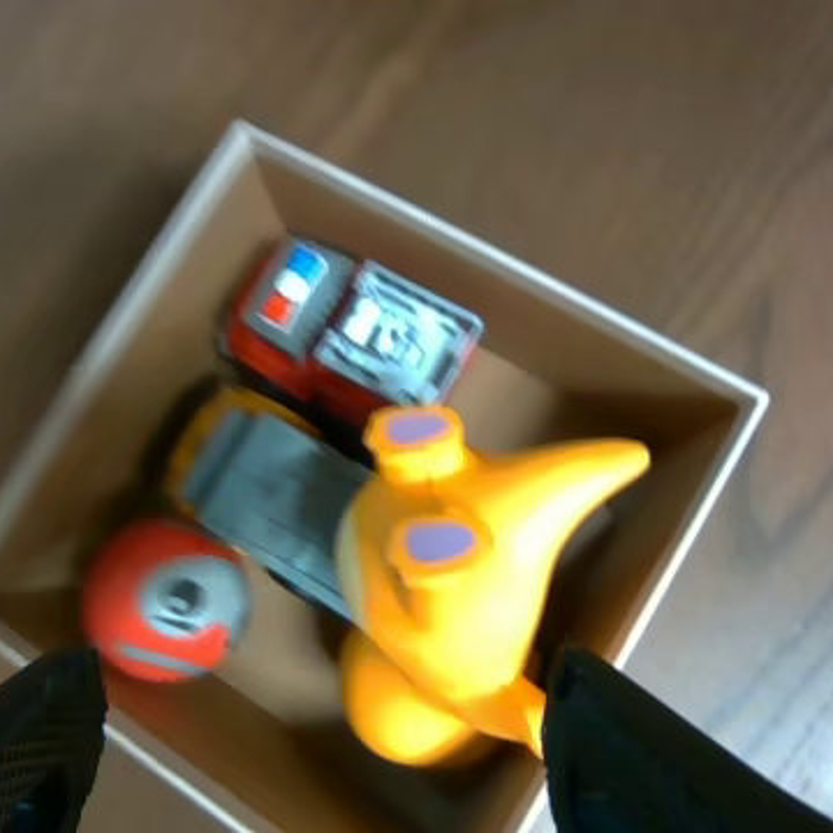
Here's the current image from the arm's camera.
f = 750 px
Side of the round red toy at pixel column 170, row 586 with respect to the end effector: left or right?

left

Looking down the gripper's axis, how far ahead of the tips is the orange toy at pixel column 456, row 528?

8.8 centimeters

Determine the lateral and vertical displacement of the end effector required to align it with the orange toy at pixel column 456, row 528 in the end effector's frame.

3.8 centimeters right; 3.7 centimeters down

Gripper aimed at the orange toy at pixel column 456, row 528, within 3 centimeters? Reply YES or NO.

NO

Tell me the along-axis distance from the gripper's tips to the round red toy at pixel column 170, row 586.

12.9 centimeters

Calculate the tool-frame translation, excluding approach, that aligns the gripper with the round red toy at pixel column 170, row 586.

4.7 centimeters left; 8.9 centimeters down

